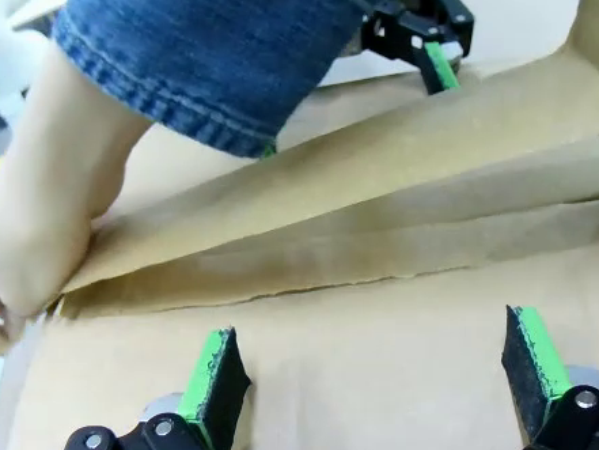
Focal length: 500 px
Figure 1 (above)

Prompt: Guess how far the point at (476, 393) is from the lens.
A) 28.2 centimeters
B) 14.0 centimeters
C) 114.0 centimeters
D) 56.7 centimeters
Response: B

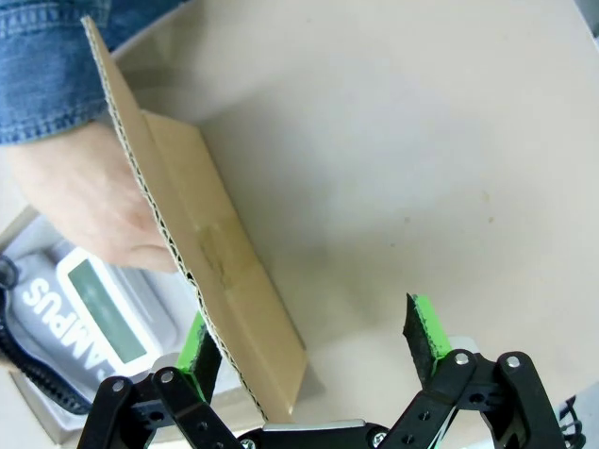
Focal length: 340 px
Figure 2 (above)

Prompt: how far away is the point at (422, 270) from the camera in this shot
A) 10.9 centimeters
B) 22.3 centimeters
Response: B

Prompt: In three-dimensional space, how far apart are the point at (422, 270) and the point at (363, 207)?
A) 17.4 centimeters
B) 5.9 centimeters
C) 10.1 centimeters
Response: B

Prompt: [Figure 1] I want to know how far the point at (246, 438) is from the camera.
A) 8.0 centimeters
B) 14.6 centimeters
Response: B

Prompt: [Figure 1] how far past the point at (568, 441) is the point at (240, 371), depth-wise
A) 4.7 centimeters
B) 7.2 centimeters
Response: B

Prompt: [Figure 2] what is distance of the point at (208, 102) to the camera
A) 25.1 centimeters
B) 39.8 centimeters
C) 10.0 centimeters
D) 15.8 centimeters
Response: A

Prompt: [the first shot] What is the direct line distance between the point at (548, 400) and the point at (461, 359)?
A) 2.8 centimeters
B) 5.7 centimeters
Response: B

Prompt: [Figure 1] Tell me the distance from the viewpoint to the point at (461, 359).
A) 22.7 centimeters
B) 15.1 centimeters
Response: B

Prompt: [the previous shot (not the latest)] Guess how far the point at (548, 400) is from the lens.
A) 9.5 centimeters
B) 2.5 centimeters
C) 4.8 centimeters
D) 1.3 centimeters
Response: A

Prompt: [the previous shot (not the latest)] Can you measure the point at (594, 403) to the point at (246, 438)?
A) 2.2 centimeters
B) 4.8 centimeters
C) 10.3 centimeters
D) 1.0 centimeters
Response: C

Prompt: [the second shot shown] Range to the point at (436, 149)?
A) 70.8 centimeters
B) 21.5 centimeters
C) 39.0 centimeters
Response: B

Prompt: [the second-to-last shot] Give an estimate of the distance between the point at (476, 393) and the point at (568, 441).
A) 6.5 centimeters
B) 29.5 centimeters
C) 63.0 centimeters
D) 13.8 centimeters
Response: A

